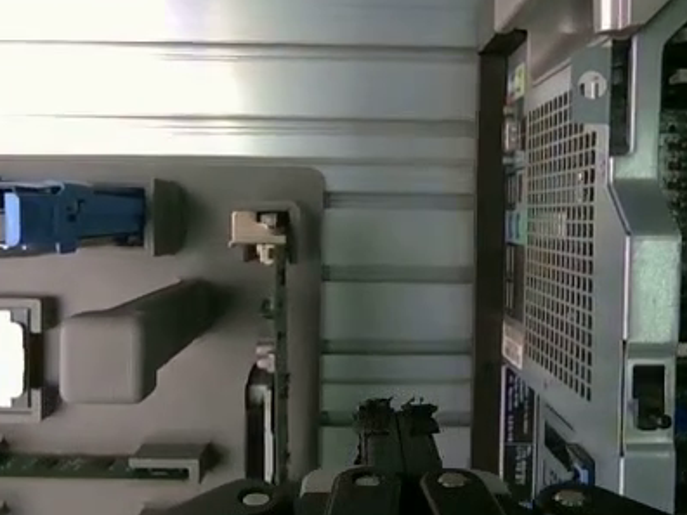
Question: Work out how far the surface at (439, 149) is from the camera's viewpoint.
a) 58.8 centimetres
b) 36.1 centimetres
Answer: b

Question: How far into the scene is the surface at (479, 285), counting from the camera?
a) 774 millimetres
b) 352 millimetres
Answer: b

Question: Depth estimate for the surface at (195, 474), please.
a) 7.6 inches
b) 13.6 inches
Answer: b

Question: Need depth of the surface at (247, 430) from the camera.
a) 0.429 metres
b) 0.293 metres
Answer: b

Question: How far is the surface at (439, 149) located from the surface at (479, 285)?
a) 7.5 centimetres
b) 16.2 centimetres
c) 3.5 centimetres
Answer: a

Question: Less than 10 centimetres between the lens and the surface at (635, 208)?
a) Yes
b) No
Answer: b

